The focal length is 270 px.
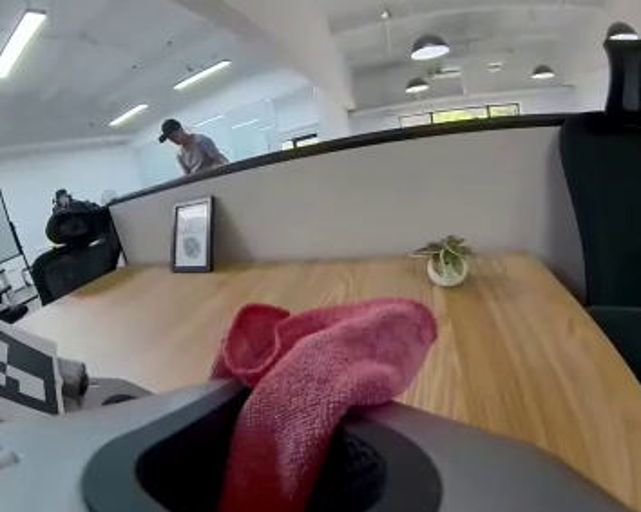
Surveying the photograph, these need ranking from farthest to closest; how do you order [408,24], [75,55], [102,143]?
[102,143] > [408,24] > [75,55]

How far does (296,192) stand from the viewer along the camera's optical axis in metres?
0.614

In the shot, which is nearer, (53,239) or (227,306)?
(227,306)

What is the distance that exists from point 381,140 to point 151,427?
0.578m

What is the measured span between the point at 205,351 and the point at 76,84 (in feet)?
20.388

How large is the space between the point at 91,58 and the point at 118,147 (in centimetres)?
269.8

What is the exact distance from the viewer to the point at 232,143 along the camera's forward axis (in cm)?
519.2

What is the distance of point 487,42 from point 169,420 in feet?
24.961

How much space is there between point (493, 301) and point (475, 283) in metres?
0.059

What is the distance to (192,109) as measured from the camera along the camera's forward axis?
16.548ft

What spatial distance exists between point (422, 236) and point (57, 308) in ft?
3.233

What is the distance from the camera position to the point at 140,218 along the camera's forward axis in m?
0.781

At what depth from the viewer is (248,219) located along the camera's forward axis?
67.1 centimetres

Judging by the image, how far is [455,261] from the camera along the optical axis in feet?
1.299

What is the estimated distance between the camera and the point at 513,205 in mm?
500

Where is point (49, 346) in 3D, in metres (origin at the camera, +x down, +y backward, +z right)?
(0.066, -0.128, -0.183)

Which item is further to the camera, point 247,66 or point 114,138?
point 114,138

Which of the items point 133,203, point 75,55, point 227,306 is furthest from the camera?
point 75,55

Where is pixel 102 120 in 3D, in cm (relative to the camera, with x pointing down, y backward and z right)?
(-321.8, -469.8, -497.2)

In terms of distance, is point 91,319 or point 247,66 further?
point 247,66

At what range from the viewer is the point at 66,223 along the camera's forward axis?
705 millimetres

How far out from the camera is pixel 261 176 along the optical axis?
623 mm

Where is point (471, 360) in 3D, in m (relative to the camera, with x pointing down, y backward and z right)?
(0.114, -0.281, 0.169)
